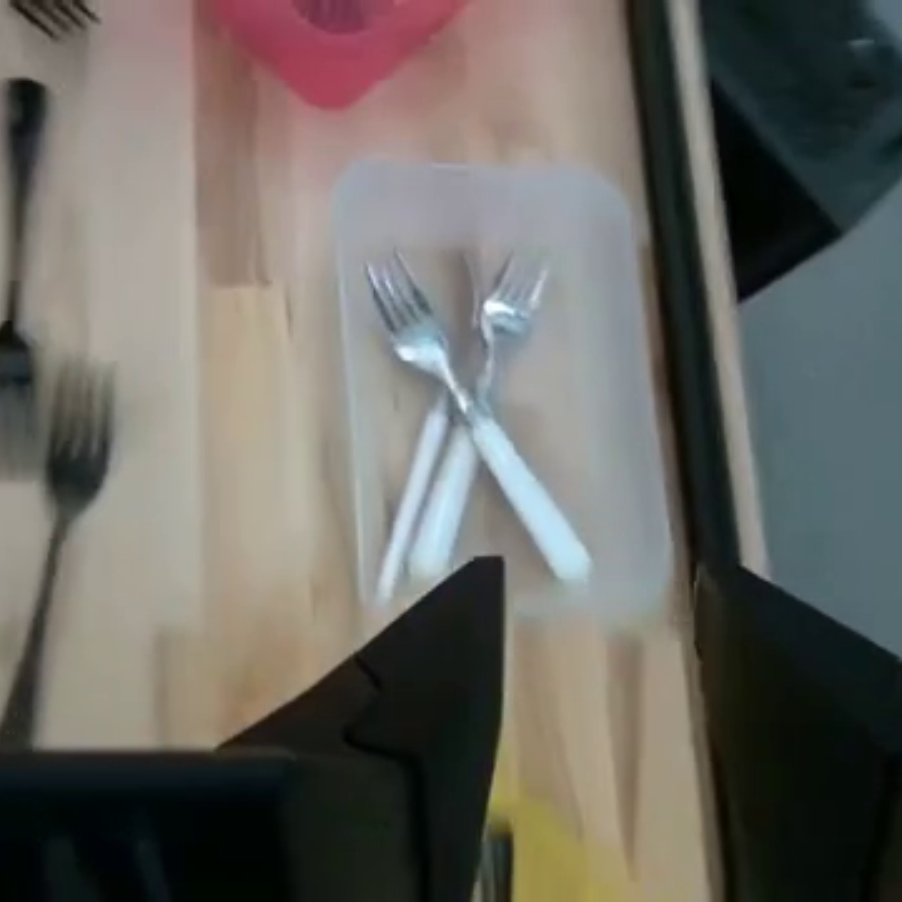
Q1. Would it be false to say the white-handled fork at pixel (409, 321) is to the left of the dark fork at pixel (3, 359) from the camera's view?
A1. yes

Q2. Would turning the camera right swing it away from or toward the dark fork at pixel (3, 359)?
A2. away from

